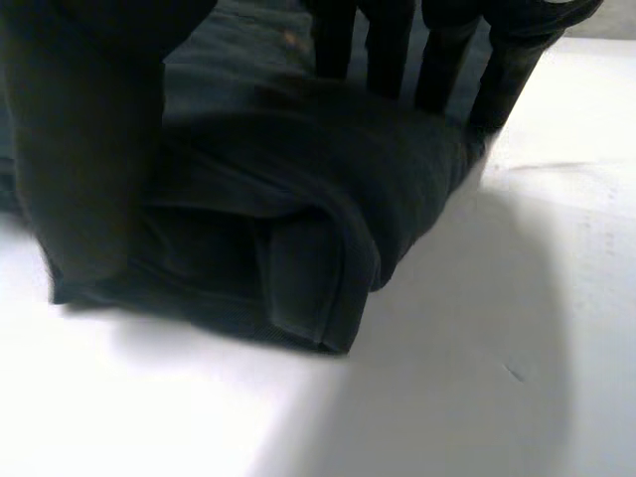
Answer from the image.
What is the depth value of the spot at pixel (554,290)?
121 mm
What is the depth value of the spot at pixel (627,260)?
133 mm
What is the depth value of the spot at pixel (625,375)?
98 mm
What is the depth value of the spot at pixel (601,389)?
95 mm
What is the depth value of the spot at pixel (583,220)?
152 mm
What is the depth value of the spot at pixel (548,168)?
190 mm
